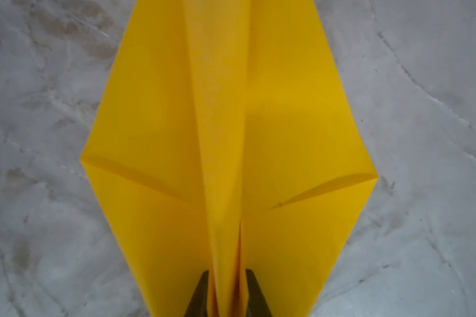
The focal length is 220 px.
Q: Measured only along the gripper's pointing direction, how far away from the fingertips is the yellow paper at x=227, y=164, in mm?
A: 20
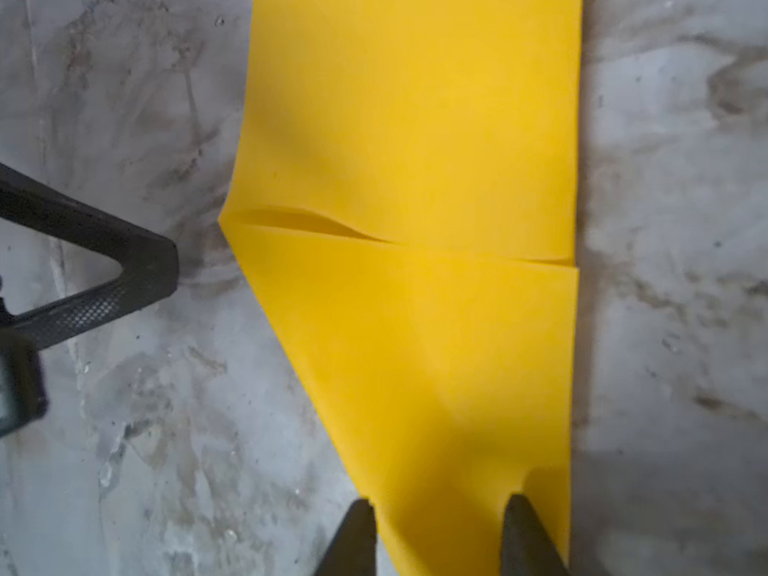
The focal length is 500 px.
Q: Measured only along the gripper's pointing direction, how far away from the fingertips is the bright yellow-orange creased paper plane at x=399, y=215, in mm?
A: 41
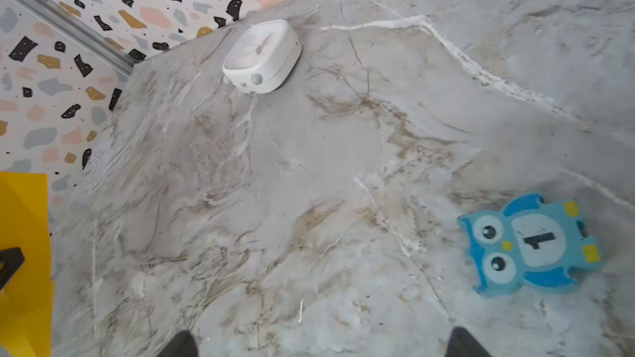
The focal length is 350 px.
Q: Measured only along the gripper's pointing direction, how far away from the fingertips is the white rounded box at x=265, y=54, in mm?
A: 353
